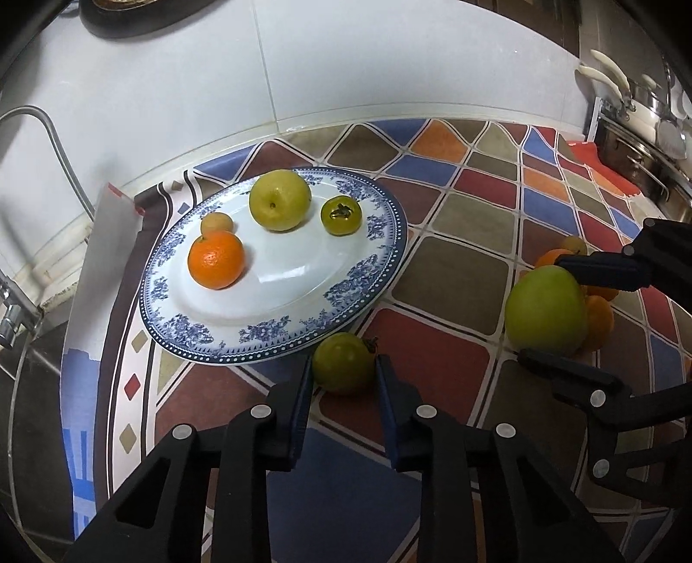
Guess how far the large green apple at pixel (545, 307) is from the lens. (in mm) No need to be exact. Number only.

94

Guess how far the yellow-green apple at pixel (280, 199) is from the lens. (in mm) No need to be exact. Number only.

181

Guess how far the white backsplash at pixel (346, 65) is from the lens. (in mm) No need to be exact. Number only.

234

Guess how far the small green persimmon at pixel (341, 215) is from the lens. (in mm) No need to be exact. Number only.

179

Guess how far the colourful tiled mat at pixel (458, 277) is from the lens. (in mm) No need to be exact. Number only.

163

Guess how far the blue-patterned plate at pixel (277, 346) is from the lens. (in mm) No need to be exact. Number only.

130

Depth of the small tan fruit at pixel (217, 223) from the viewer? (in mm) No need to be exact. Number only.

200

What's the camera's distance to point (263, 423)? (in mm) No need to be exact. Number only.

72

